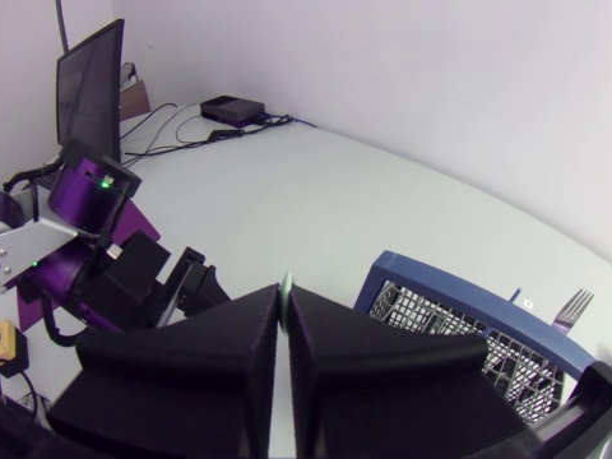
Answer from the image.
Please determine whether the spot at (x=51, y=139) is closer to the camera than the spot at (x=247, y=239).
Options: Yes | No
No
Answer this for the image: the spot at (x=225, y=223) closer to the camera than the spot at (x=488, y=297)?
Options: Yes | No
No
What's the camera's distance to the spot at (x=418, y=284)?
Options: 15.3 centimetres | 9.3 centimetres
15.3 centimetres
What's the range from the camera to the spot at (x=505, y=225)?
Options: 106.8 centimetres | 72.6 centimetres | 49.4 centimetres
49.4 centimetres
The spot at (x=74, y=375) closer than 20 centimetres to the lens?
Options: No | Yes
No
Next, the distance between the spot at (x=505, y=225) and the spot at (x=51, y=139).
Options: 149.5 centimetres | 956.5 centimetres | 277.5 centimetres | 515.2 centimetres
277.5 centimetres
